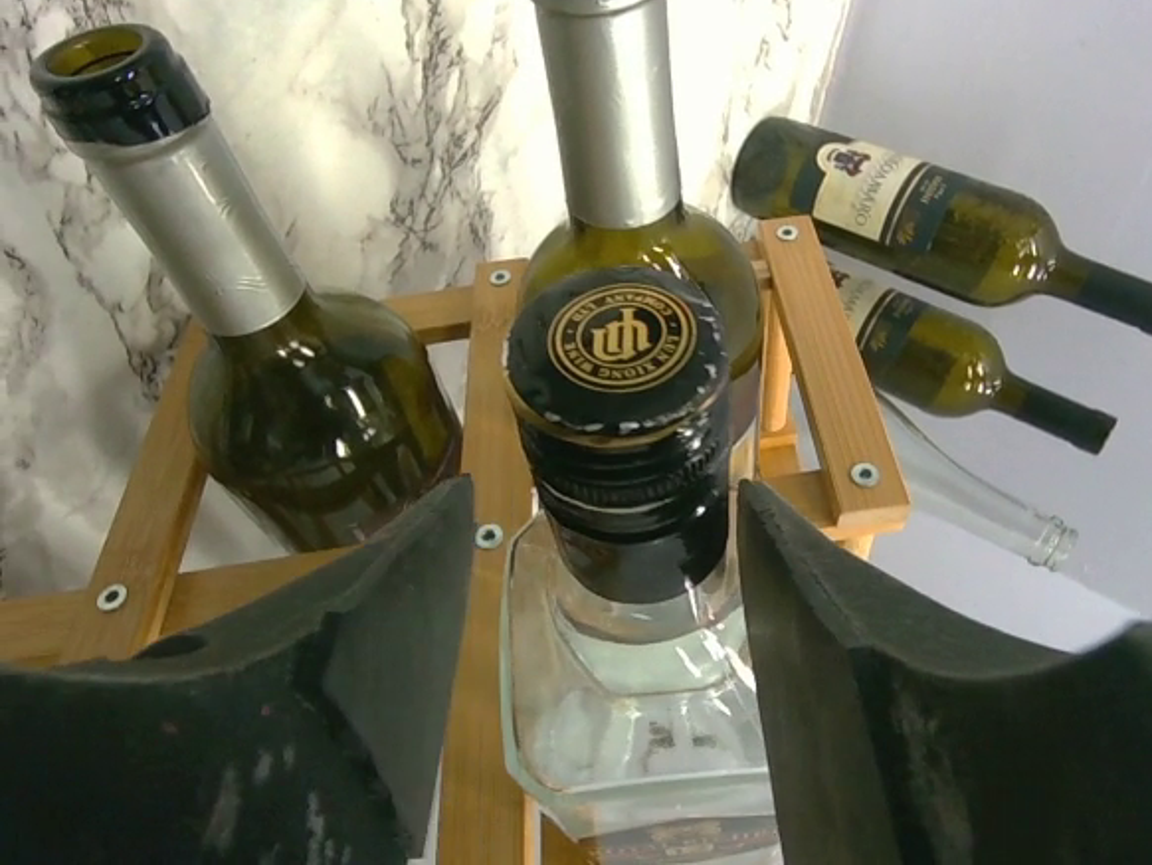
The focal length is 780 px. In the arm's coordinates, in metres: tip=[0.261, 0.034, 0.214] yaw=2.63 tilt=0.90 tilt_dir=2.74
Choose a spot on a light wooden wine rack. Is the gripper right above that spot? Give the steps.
Light wooden wine rack: at (856, 499)
Where the gripper would land: (271, 283)
Offset right in the image ≈ 0.068 m
Offset up in the image ≈ -0.051 m
Image right, in the arm's axes = (cos(yaw), sin(yaw)) = (cos(2.63), sin(2.63)) = (-0.872, 0.490)
Image up, in the arm's axes = (-sin(yaw), cos(yaw)) = (-0.490, -0.872)
Move = offset right × image right + offset up × image up = 0.068 × (-0.872, 0.490) + (-0.051) × (-0.490, -0.872) = (-0.034, 0.078) m
Target = tip + move = (0.261, 0.034) + (-0.034, 0.078) = (0.227, 0.112) m
Distance to move = √((-0.034)² + 0.078²) = 0.085 m
Lined up (within 0.02 m)? 0.085 ≥ 0.02, so no
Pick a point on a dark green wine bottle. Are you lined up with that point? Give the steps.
Dark green wine bottle: at (974, 240)
Where the gripper would land: (271, 283)
Offset right in the image ≈ 0.376 m
Offset up in the image ≈ -0.155 m, after correcting for the viewing angle (in raw pixels, the point is above the landing spot)
Image right, in the arm's axes = (cos(yaw), sin(yaw)) = (cos(2.63), sin(2.63)) = (-0.872, 0.490)
Image up, in the arm's axes = (-sin(yaw), cos(yaw)) = (-0.490, -0.872)
Move = offset right × image right + offset up × image up = 0.376 × (-0.872, 0.490) + (-0.155) × (-0.490, -0.872) = (-0.252, 0.319) m
Target = tip + move = (0.261, 0.034) + (-0.252, 0.319) = (0.009, 0.353) m
Distance to move = √((-0.252)² + 0.319²) = 0.407 m
Lined up (within 0.02 m)? 0.407 ≥ 0.02, so no
